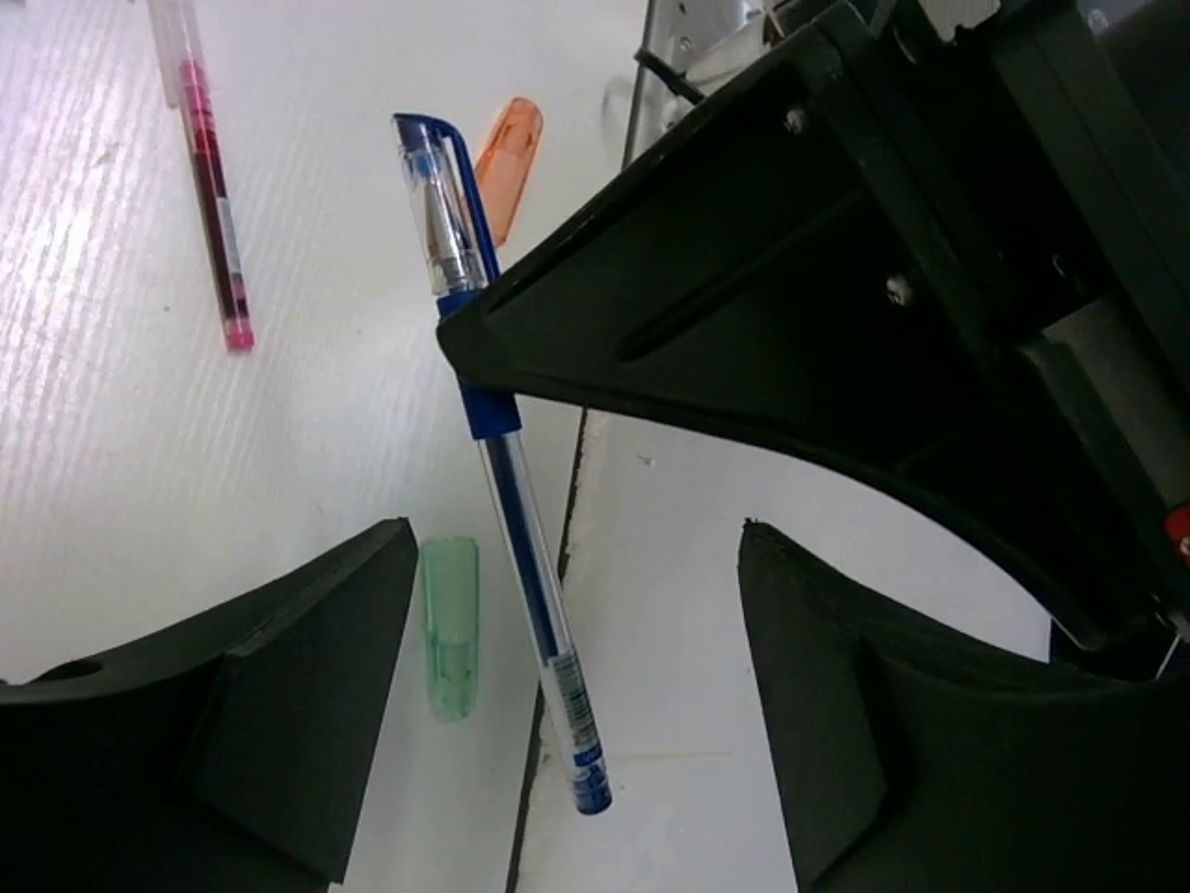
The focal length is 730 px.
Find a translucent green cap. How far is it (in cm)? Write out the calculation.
Position in the image: (449, 629)
Opposite edges: (449, 538), (449, 720)
Size in the image = 720 - 538 = 182 px
True size ≈ 8.6 cm
Distance from the camera = focal length * true size / size in the image = 730 * 8.6 / 182 = 34.5 cm
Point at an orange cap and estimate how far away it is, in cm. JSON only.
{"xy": [506, 140], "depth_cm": 36.7}
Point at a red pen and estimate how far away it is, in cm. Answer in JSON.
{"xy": [211, 224], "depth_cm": 28.7}
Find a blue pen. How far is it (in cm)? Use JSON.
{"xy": [499, 466], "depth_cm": 14.6}
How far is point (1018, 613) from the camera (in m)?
0.680
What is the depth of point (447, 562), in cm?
33.4
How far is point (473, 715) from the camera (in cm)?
34.7
